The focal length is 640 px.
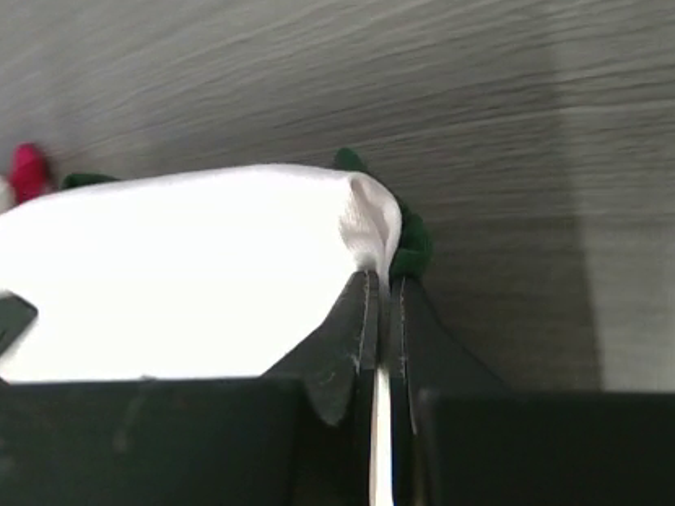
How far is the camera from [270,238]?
0.20m

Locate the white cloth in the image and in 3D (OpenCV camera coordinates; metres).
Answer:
(187, 264), at (-0.053, 0.004, 0.235)

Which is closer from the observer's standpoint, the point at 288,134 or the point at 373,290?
the point at 373,290

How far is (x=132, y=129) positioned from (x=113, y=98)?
0.95 inches

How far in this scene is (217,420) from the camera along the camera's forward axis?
0.116 ft

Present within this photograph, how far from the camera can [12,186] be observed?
468mm

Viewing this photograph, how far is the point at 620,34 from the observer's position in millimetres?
166

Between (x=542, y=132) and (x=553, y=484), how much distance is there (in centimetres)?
17.5

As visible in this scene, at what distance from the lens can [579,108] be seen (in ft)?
0.59

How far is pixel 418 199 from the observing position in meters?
0.23

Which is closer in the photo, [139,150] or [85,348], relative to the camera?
[85,348]

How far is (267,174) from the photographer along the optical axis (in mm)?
186

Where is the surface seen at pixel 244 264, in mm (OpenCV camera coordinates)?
(-30, 3, 211)

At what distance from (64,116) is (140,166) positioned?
0.09m

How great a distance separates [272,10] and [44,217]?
0.13 m

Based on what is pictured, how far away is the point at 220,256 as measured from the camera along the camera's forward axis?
220 millimetres

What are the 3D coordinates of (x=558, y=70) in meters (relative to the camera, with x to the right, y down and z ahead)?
(0.066, -0.054, 0.182)

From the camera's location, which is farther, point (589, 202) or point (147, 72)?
point (147, 72)
